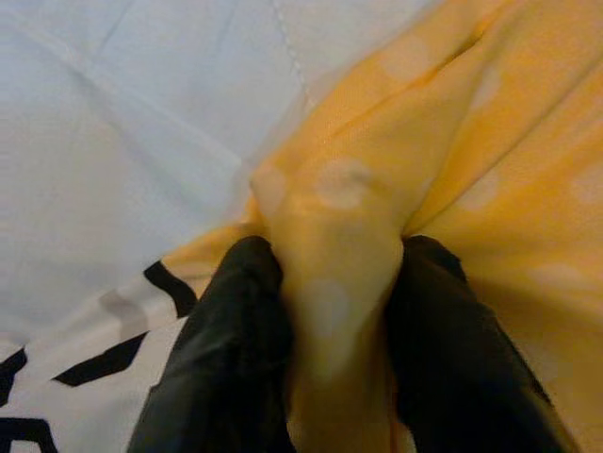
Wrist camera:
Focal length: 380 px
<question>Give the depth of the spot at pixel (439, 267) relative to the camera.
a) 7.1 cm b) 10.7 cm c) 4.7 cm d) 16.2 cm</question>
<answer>a</answer>
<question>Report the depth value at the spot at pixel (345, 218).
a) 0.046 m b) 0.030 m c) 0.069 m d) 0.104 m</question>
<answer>c</answer>
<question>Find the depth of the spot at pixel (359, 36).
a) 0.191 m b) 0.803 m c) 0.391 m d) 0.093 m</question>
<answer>d</answer>
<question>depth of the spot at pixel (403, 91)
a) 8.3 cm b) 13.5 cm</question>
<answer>a</answer>
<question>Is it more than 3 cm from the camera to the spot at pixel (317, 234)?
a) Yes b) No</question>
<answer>a</answer>
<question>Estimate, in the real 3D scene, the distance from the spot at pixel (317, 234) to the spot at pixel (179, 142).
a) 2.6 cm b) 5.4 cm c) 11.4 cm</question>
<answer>b</answer>
